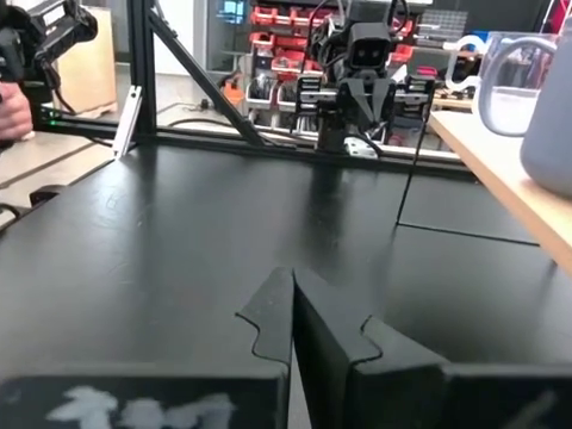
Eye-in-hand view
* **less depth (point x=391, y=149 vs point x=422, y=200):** Point x=422, y=200.
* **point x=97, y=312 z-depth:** 30.9 centimetres.
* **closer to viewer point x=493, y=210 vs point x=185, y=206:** Point x=185, y=206.
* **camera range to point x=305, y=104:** 55.2 centimetres.
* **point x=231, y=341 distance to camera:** 6.3 centimetres.
